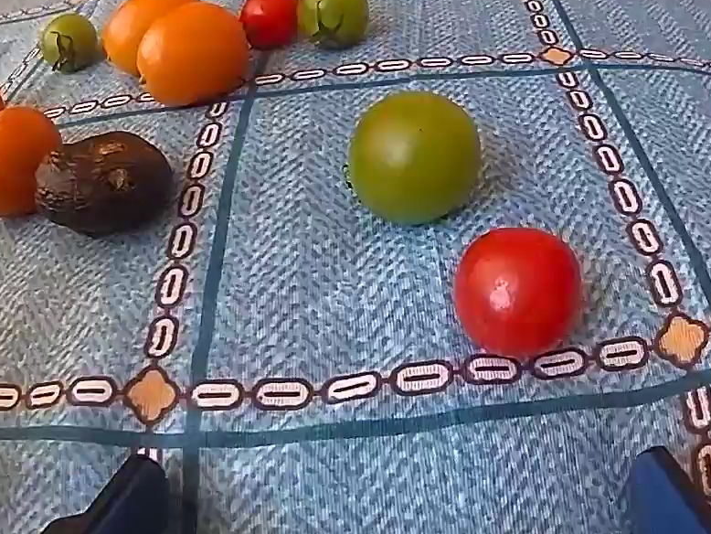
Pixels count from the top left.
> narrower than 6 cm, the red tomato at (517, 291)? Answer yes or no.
yes
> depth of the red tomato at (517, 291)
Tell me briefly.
Depth: 11.1 cm.
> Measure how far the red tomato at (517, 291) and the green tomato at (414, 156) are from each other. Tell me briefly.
Somewhere around 4.2 cm.
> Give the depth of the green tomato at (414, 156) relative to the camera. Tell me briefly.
Roughly 13.0 cm.
